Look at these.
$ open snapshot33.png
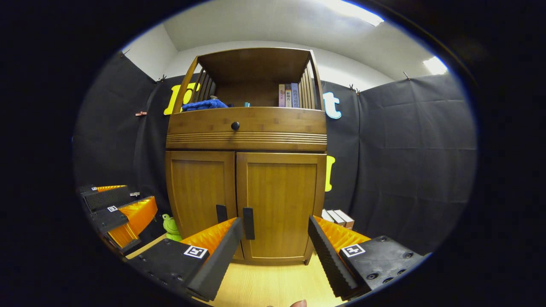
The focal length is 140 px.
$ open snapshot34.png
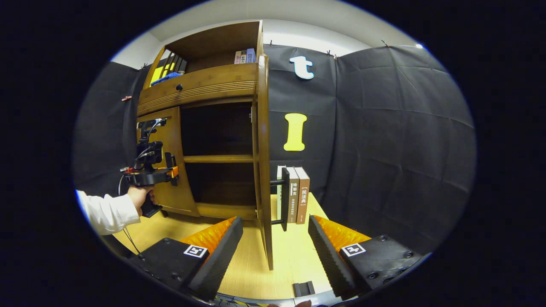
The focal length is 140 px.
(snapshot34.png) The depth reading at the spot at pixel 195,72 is 34.9 cm.
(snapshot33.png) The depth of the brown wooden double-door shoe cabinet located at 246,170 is 39.7 cm.
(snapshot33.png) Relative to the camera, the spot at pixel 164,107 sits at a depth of 74.7 cm.
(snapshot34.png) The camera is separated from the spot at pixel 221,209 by 58.4 cm.
